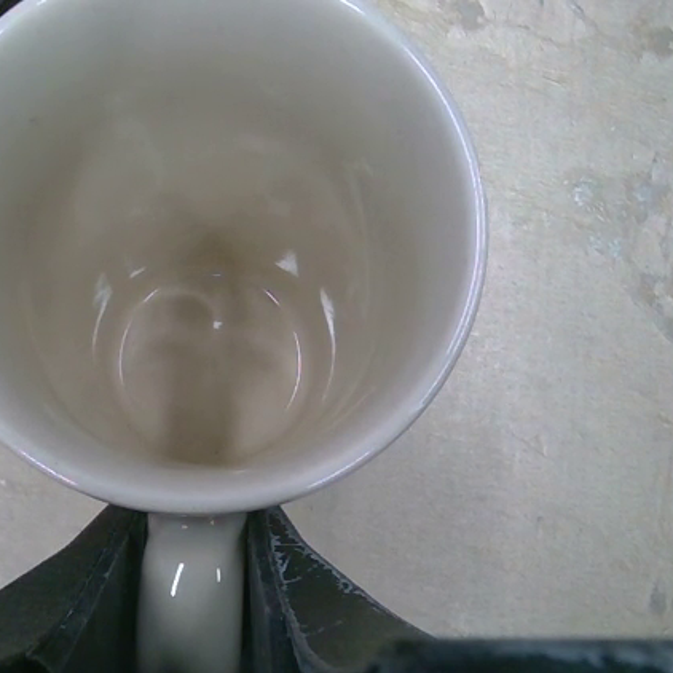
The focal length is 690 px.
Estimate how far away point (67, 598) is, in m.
0.086
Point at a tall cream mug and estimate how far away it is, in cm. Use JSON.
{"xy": [193, 232], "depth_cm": 16.1}
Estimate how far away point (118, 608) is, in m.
0.099
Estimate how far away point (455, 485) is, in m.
0.248
